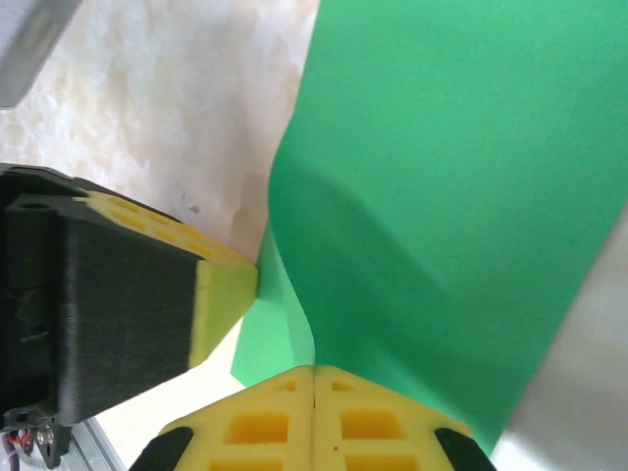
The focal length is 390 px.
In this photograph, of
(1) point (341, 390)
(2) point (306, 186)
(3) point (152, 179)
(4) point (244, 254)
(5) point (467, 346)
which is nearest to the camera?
(1) point (341, 390)

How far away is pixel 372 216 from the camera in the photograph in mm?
114

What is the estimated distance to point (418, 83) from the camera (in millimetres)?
102

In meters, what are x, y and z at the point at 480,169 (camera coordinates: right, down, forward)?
(0.041, -0.017, 0.095)

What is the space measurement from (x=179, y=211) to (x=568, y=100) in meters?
0.148

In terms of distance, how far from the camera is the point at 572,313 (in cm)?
8.5

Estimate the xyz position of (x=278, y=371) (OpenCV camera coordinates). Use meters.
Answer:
(-0.013, 0.049, 0.142)

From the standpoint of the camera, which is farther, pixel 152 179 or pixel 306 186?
pixel 152 179

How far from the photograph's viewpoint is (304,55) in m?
0.124

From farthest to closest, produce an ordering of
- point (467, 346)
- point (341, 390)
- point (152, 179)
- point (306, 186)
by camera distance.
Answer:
point (152, 179) → point (306, 186) → point (467, 346) → point (341, 390)

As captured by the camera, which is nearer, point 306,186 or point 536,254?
point 536,254

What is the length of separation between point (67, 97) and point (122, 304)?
208 millimetres

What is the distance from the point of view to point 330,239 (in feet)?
0.406

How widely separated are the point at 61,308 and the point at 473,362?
10.2 centimetres

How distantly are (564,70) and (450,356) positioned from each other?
0.240ft

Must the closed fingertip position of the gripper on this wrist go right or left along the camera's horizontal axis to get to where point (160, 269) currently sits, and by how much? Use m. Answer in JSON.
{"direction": "left", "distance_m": 0.040}

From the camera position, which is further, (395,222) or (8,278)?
(395,222)

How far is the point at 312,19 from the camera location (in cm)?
12.1

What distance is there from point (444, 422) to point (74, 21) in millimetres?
280

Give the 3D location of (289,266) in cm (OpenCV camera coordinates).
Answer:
(-0.8, 0.9, 13.5)

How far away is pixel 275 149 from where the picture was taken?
0.444 feet

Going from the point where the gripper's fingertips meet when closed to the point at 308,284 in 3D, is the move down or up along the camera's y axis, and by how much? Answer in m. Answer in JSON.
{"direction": "up", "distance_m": 0.020}

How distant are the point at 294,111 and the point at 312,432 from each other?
0.100m

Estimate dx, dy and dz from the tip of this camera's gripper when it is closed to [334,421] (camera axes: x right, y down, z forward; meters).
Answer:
(0.003, -0.004, -0.028)

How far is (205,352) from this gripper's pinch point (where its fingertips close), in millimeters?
39

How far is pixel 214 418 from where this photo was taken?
0.066 m

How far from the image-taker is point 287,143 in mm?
132
